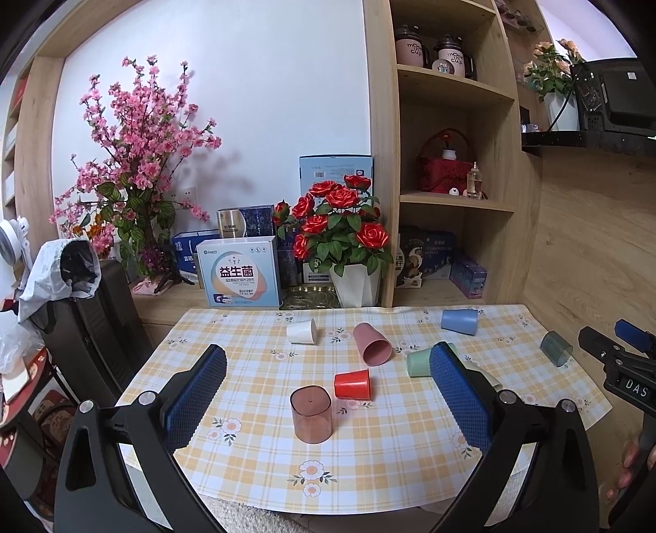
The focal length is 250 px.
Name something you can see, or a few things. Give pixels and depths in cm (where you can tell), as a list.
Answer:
- white box (238, 273): 81.0 cm
- pink blossom plant (135, 172)
- clear brown cup (310, 414)
- checked tablecloth (254, 381): 50.0 cm
- dark chair (90, 320)

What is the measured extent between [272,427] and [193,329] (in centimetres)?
42.7

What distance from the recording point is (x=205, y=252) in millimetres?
783

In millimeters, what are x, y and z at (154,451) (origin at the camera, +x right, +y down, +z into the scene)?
(-47, 49, 44)

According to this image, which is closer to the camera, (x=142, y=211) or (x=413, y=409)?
(x=413, y=409)

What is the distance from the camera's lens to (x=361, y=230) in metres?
0.617

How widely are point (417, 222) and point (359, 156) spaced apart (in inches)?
14.61

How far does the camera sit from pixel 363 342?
0.546 m

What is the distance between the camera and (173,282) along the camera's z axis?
103.3 centimetres

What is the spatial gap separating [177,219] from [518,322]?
57.19 inches

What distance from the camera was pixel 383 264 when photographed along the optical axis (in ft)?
2.111

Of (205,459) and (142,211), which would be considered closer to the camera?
(205,459)

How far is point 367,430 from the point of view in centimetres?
38.3

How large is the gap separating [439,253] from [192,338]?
3.143 ft

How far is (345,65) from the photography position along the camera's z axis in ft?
2.517

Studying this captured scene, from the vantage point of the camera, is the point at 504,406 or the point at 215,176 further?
the point at 215,176

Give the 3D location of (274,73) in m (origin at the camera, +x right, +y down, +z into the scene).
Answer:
(-0.211, -0.818, 0.784)

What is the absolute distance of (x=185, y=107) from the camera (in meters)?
0.823
